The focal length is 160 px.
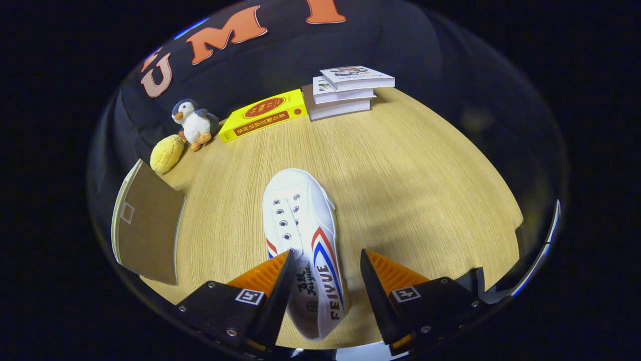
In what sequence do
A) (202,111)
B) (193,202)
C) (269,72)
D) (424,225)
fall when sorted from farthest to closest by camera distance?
(269,72)
(202,111)
(193,202)
(424,225)

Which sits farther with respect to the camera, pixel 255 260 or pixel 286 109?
pixel 286 109

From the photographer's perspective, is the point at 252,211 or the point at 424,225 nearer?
the point at 424,225

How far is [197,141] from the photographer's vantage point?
16.28 inches

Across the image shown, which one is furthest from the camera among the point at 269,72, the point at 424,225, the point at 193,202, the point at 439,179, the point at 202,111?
the point at 269,72

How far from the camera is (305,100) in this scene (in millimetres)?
384

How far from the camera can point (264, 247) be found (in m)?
0.197

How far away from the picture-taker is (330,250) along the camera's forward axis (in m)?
0.143

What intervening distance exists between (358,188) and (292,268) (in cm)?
15.2

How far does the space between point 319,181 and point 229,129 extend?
0.338m

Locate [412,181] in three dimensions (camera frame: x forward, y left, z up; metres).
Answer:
(0.221, -0.128, 0.009)

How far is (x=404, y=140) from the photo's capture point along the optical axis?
28.2 centimetres

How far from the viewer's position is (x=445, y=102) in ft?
1.901

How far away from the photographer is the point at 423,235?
168mm

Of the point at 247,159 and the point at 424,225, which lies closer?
the point at 424,225

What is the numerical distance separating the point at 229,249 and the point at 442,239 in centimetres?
29.4

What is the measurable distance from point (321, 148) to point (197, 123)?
45.3 cm

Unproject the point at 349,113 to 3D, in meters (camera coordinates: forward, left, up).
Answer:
(0.374, -0.059, 0.214)

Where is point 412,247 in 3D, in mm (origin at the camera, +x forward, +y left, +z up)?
(162, -101, -82)

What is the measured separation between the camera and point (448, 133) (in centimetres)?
27.7

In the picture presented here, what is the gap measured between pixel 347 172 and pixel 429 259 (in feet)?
0.608

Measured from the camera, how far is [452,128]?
285 millimetres

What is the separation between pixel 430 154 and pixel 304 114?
0.332 metres
